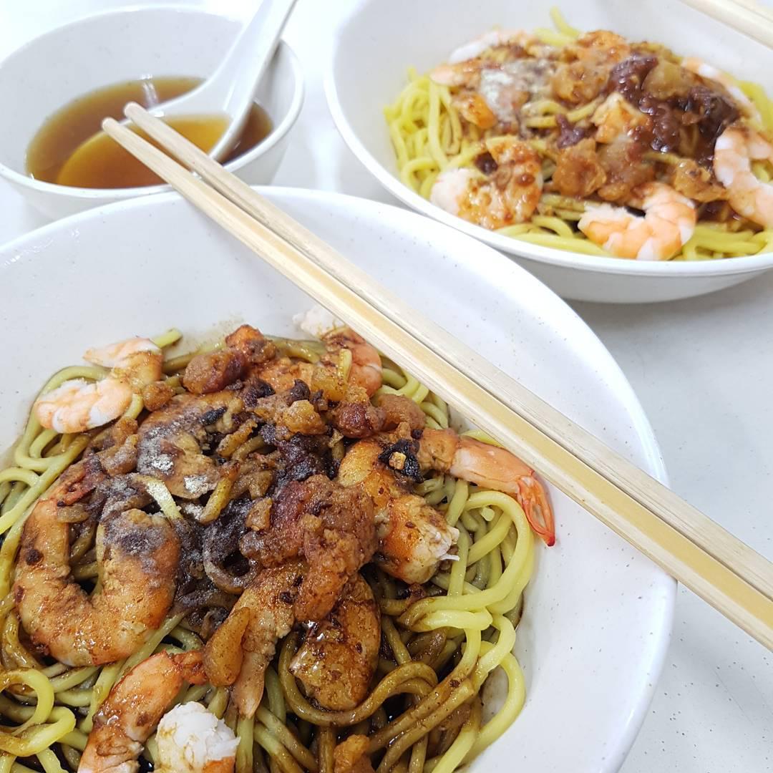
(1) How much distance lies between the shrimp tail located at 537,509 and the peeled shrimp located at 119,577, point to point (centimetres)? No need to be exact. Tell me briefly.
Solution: Roughly 11 cm in a straight line.
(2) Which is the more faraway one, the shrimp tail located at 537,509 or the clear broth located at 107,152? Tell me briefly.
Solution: The clear broth, by depth.
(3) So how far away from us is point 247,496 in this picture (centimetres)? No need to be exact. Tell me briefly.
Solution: About 27 cm from the camera.
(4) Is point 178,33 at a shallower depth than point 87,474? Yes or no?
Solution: No
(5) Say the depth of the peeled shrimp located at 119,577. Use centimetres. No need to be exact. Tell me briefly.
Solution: Maybe 25 cm.
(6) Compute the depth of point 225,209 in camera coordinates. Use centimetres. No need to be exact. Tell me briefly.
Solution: Roughly 29 cm from the viewpoint.
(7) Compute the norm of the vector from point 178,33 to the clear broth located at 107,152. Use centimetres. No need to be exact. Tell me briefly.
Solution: roughly 6 cm
